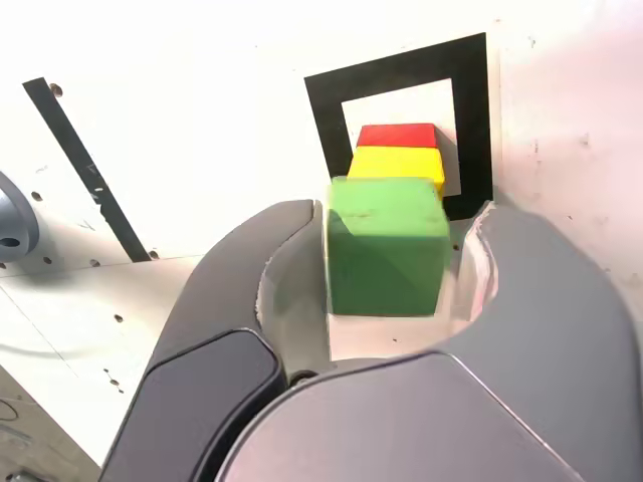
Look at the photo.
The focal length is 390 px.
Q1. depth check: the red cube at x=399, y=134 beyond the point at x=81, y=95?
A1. no

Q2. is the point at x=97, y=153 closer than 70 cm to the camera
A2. yes

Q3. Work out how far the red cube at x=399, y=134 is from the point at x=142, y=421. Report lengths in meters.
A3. 0.186 m

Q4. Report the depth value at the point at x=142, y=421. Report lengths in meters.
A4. 0.062 m

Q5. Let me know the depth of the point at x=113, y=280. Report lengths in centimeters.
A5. 35.4 cm

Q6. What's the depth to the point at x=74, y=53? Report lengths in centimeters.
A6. 24.4 cm

